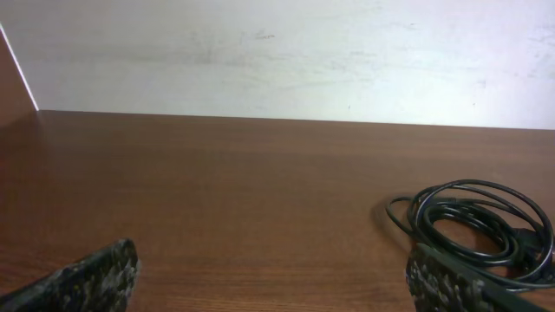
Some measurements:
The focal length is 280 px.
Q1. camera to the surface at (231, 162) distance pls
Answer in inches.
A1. 18.5 in.

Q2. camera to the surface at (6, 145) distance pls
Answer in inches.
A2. 19.6 in.

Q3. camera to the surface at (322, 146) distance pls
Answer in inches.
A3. 20.6 in.

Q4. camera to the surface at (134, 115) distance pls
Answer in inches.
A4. 24.7 in.

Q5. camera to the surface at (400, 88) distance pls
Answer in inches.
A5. 23.2 in.

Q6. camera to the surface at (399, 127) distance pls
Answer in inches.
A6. 23.7 in.

